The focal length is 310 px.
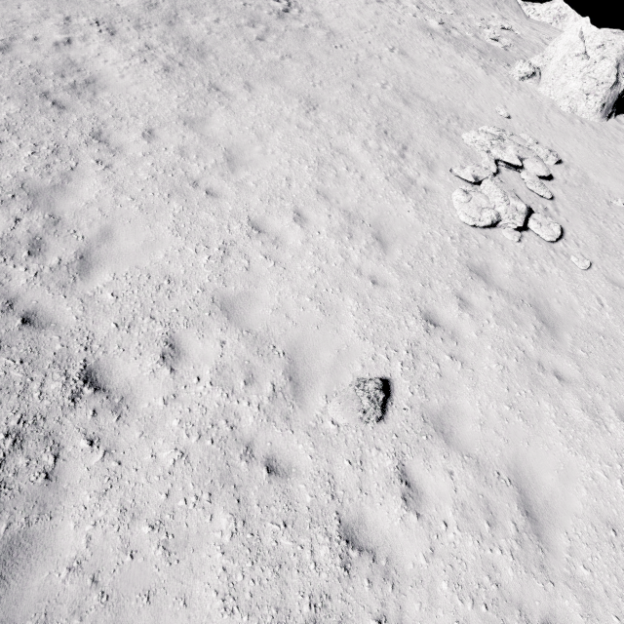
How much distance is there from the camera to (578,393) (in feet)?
20.5

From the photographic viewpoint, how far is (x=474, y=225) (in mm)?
8391

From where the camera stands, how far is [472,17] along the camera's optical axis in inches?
915

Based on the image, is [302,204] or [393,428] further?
[302,204]

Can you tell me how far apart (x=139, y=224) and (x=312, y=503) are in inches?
228

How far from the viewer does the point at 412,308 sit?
21.6 ft

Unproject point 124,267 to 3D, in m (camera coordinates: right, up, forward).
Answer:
(-3.33, 0.79, 5.53)

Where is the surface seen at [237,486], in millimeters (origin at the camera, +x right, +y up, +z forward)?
(-991, -2312, 4145)

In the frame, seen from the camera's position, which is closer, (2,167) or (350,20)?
(2,167)

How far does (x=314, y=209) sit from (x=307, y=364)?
406 cm

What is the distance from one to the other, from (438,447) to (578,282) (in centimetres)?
649

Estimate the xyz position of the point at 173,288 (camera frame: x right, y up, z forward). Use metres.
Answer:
(-2.47, 0.42, 5.55)

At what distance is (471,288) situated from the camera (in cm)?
728

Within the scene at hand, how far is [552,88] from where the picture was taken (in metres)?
15.1

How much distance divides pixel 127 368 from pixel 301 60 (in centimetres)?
1278

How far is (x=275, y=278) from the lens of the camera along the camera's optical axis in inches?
244

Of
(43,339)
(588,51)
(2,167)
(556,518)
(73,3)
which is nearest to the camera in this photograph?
(43,339)

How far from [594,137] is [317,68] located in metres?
12.3

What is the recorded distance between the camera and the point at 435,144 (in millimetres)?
10523

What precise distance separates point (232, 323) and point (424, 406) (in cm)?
364

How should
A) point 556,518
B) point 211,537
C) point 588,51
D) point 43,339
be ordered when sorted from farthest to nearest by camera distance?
point 588,51
point 556,518
point 43,339
point 211,537

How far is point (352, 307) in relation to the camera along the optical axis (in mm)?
6230

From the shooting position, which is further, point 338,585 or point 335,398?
point 335,398
